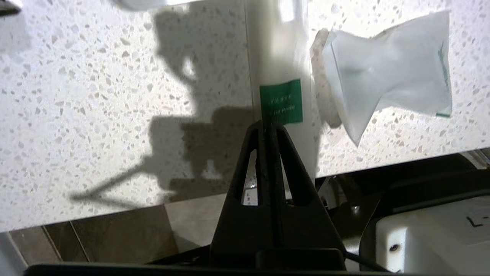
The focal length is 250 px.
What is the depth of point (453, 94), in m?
0.17
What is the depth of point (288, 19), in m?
0.14
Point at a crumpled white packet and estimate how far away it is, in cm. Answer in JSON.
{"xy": [387, 77], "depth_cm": 12.9}
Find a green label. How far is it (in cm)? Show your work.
Pixel: (281, 101)
Edges: (260, 104), (302, 100)
Span in the image = sqrt((302 - 260)^2 + (104 - 100)^2) = 42 px
Real span: about 2.8 cm
Depth = focal length * real span / span in the image = 250 * 2.8 / 42 = 16.7 cm
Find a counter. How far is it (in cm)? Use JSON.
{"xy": [95, 96], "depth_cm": 15.6}
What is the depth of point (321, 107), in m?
0.17
